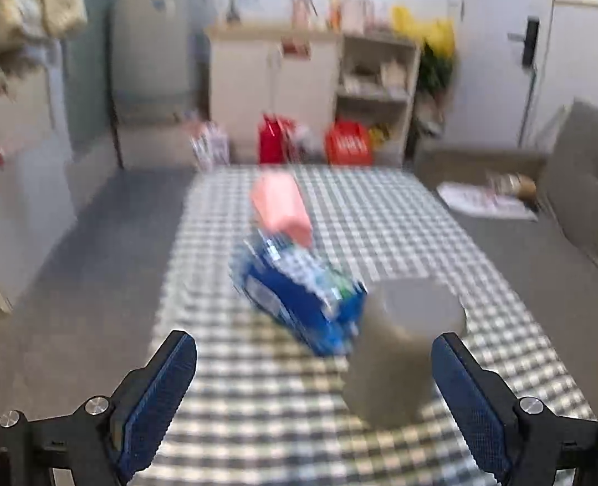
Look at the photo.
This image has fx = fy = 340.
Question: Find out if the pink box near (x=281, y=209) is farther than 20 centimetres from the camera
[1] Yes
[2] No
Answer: 1

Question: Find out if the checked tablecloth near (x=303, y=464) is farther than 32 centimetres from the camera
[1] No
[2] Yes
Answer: 1

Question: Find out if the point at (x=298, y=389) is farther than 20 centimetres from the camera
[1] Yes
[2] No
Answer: 1

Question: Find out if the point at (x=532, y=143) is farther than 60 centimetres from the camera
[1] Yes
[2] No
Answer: 1

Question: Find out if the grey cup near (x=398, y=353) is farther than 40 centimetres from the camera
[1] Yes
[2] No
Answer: 2

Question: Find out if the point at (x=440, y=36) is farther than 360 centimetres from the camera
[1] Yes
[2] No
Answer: 2

